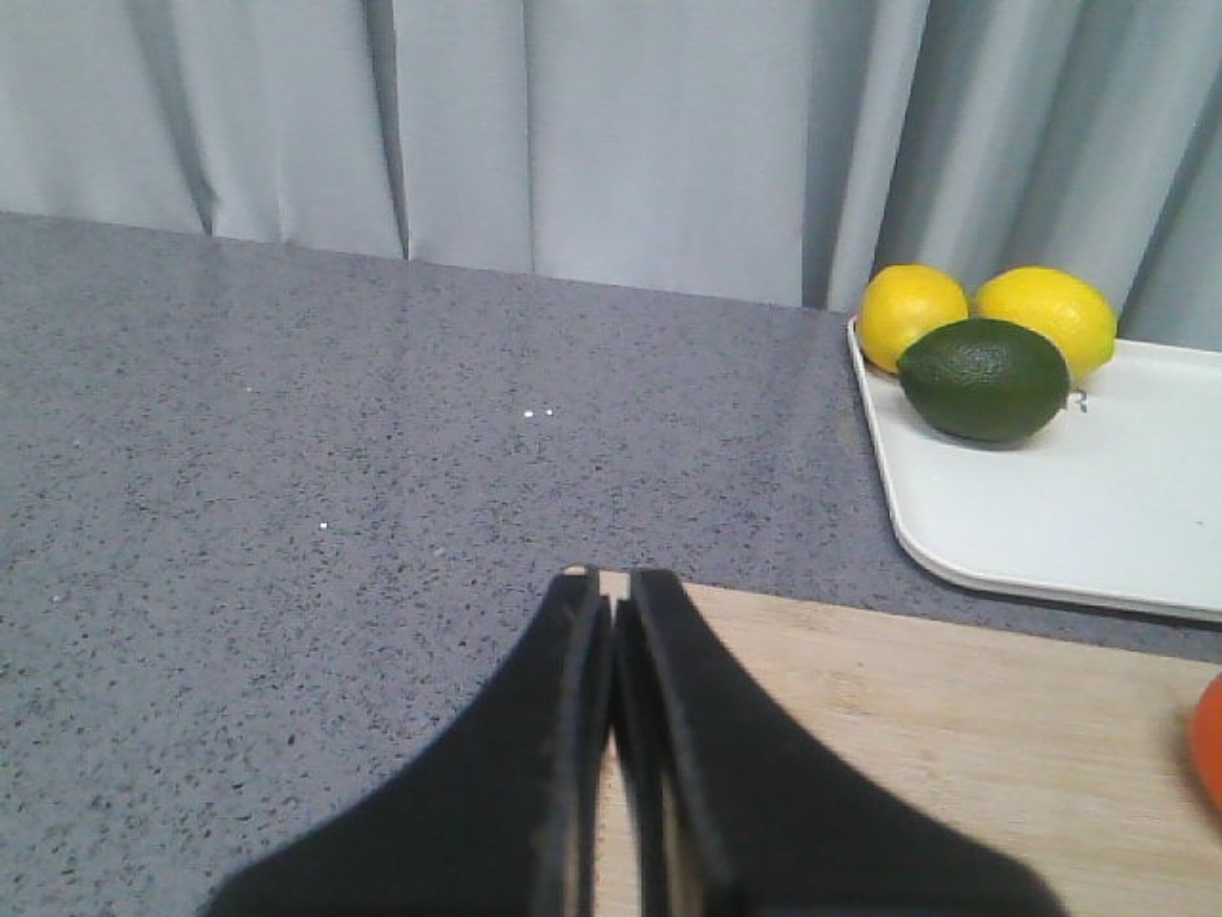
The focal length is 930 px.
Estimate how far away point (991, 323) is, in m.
0.499
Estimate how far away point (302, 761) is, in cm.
31.1
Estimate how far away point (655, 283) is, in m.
0.656
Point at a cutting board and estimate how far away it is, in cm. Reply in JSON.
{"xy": [1041, 746], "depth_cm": 32.7}
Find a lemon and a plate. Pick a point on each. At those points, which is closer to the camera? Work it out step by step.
Lemon: at (1045, 300), depth ~ 55.2 cm
Plate: at (1096, 511), depth ~ 47.2 cm
Compare the depths: 47.2 < 55.2
Closer: plate
